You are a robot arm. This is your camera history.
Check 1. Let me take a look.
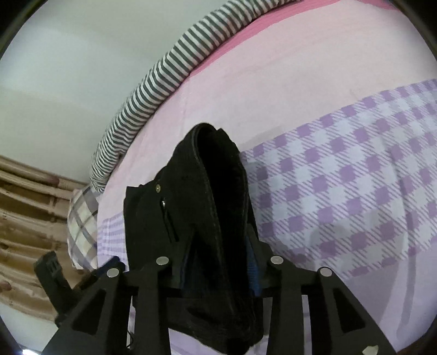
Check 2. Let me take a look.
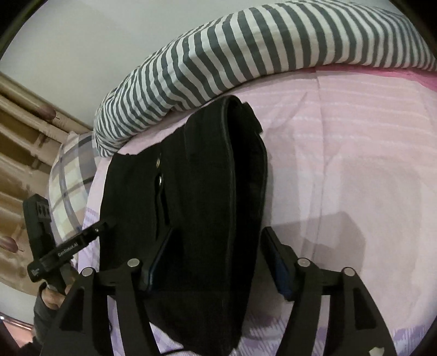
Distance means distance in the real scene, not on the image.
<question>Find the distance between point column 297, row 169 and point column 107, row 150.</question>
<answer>428 mm.</answer>
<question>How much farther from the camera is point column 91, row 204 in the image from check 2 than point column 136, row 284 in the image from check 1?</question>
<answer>326 mm.</answer>
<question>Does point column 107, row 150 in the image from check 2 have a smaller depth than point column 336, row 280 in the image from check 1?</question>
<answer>No.</answer>
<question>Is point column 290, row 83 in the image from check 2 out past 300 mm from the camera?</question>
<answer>No.</answer>
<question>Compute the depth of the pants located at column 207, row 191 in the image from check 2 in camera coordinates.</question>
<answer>90 mm.</answer>
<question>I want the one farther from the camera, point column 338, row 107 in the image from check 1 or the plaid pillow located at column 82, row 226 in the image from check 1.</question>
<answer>The plaid pillow located at column 82, row 226 in the image from check 1.</answer>
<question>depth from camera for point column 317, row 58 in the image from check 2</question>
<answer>117 mm.</answer>
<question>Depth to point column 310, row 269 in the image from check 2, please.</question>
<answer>66 mm.</answer>
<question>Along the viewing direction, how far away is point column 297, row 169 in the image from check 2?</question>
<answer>124 mm.</answer>
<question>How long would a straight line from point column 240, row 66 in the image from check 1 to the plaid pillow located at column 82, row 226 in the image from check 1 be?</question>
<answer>973 mm.</answer>
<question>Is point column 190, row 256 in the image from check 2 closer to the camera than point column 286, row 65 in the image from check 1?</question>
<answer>Yes.</answer>
